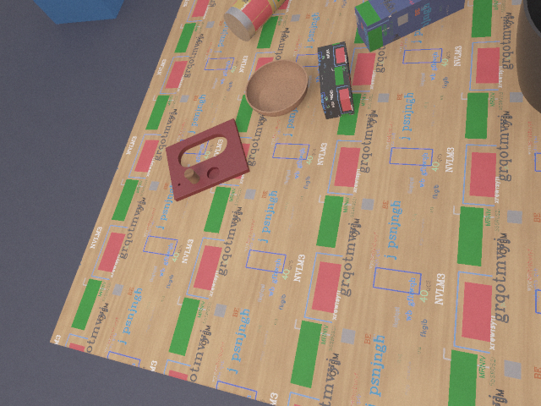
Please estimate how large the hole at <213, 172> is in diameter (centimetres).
2
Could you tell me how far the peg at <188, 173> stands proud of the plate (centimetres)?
2
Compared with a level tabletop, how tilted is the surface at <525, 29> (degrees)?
88
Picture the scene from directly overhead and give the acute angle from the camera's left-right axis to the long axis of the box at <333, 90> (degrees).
90
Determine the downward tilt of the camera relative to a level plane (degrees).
60
